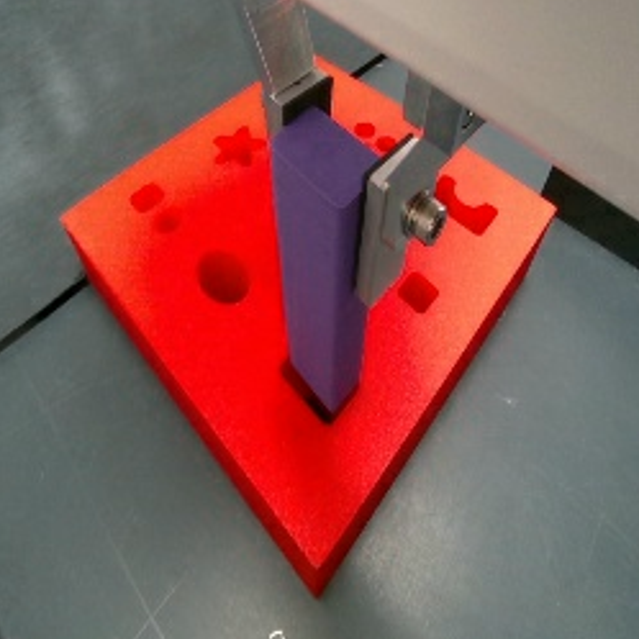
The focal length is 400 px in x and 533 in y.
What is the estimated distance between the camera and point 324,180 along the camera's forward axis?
0.112 m

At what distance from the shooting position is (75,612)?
195mm

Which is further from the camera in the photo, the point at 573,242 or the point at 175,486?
the point at 573,242

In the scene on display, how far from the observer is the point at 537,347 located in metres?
0.274

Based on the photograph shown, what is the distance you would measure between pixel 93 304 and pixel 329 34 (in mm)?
295

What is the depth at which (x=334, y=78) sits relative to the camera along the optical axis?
335mm

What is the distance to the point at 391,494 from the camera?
22.6 cm

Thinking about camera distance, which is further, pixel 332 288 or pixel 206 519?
pixel 206 519

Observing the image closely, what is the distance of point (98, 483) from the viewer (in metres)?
0.225

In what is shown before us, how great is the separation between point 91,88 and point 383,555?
0.309 meters

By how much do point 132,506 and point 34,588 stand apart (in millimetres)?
52

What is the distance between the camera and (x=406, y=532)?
217 millimetres

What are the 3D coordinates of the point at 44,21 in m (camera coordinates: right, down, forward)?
(-0.190, -0.155, 0.272)

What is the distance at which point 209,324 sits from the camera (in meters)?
0.216

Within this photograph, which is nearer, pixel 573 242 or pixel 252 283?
pixel 252 283

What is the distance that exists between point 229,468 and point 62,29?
0.859 feet

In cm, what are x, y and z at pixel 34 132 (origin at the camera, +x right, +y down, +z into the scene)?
(-19.7, -9.7, 27.1)

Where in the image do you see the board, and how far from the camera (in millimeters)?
(173, 301), 223 millimeters
